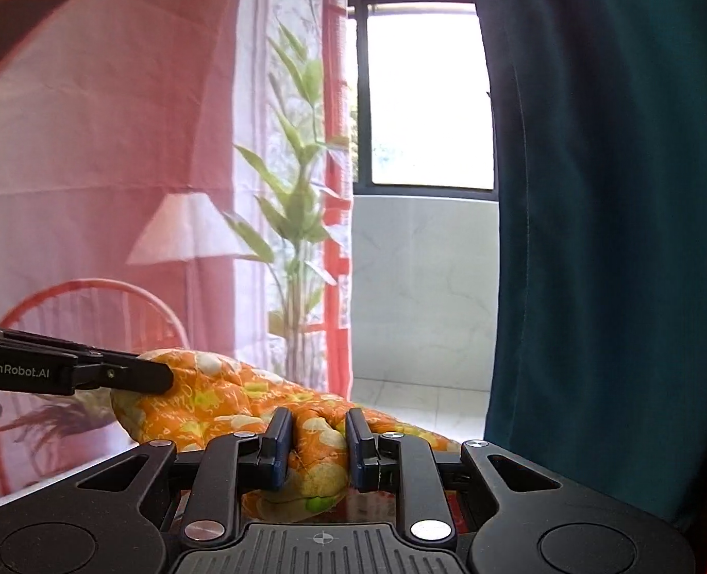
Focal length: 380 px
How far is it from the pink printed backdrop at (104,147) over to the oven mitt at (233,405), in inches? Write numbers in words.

twenty-one inches

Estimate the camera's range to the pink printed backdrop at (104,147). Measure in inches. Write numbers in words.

nineteen inches

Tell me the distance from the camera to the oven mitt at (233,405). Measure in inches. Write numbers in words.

six inches

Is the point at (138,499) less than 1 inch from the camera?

nope

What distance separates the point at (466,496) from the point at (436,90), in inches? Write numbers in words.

eighty-six inches

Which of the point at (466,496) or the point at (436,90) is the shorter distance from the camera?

the point at (466,496)

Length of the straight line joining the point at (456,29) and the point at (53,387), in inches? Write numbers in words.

ninety-four inches

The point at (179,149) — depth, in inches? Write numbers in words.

twenty-four inches

